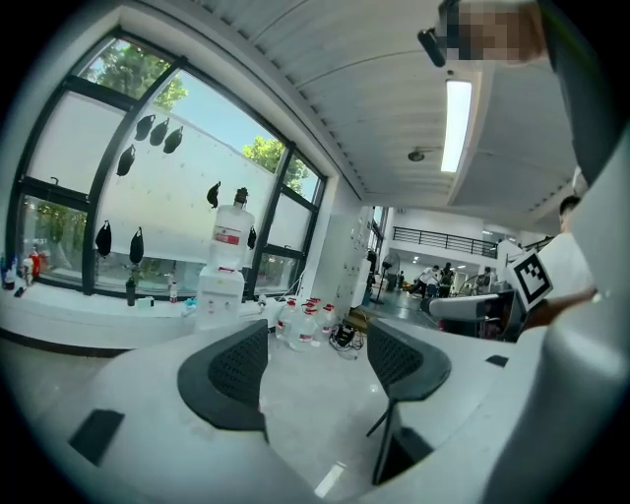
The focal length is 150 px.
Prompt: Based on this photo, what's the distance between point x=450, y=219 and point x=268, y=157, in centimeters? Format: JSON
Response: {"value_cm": 894.2}

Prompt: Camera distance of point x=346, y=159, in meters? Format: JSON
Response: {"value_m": 2.349}

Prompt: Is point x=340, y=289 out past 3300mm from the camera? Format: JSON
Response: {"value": false}

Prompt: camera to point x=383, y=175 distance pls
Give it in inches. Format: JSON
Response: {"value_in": 98.7}

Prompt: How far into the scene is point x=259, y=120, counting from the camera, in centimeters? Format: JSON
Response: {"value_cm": 137.8}

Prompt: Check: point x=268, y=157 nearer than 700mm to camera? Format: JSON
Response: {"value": false}

